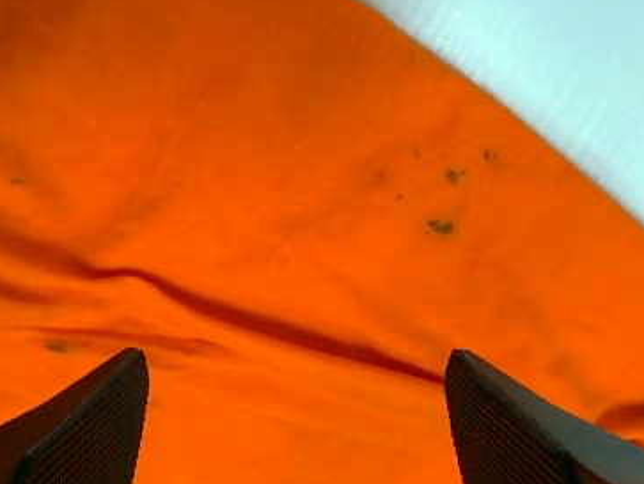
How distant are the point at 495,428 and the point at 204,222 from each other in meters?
0.139

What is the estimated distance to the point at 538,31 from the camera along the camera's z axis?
0.224 meters

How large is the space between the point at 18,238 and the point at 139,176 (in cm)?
4.5

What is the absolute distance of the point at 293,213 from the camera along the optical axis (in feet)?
0.767

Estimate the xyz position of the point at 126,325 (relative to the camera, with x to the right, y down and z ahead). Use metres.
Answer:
(-0.070, 0.030, 0.246)

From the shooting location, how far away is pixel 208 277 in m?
0.242

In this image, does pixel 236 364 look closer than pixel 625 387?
Yes

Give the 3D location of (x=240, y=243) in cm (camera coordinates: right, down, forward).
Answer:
(-2.8, 0.1, 23.7)

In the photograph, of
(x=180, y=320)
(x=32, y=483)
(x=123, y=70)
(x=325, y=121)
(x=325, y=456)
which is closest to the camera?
(x=32, y=483)

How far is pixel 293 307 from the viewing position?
25.5 centimetres

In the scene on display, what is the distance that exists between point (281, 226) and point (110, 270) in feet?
0.196

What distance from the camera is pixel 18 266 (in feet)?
0.735

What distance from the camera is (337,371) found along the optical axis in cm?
27.0

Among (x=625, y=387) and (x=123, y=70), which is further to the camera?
(x=625, y=387)

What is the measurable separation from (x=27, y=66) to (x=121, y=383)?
112 millimetres

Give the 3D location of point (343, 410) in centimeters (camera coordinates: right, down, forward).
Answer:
(0.9, 7.0, 28.5)

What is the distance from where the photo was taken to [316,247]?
243mm

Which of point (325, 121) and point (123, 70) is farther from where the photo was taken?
point (325, 121)

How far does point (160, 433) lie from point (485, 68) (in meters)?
0.185

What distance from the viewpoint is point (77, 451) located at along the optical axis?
0.101 m

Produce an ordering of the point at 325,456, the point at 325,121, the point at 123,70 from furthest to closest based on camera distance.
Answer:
the point at 325,456 > the point at 325,121 > the point at 123,70

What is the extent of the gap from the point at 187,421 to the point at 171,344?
4.2 centimetres

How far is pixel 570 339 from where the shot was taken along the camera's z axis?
0.931ft
